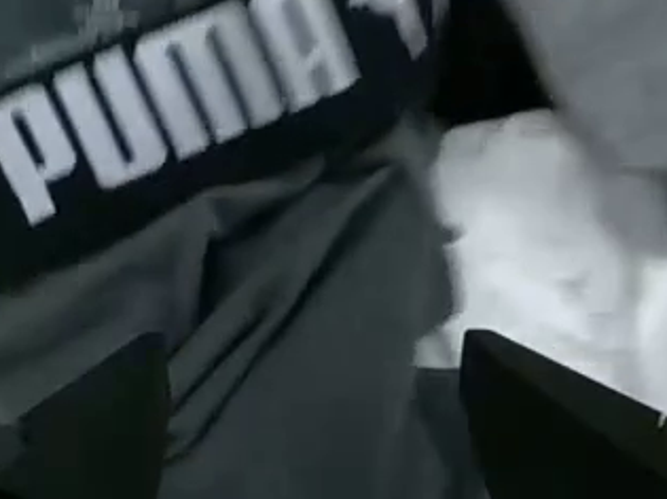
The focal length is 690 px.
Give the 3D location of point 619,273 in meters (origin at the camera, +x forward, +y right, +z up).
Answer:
(0.182, 0.072, -0.006)

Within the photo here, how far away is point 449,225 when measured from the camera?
0.177m

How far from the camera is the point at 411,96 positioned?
0.179m

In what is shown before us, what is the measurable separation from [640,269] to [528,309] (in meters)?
0.033

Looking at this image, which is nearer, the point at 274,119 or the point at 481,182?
the point at 274,119

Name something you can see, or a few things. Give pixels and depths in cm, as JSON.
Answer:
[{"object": "black PUMA waistband", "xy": [185, 100], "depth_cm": 15.6}]

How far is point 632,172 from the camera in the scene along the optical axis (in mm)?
184

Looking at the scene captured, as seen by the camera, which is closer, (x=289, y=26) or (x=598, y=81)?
(x=289, y=26)

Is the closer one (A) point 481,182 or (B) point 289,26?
(B) point 289,26

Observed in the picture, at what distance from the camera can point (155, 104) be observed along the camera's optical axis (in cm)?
15.4

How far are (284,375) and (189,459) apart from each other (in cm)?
2.7

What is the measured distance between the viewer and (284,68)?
160 mm

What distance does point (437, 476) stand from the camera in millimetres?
153

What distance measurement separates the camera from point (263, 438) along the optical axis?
14.5cm

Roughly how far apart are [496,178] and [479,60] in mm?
46

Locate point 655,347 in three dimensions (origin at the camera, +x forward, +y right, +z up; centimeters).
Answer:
(17.6, 7.8, -2.4)

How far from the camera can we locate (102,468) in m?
0.071

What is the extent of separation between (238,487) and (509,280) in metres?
0.082
